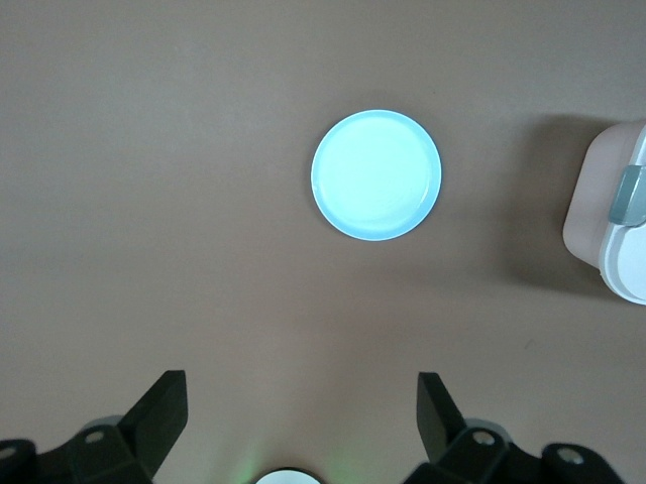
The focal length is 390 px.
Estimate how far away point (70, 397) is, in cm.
67.9
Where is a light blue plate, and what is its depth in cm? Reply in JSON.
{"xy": [375, 166], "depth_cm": 56.6}
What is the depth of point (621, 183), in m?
0.426
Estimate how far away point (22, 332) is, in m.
0.653
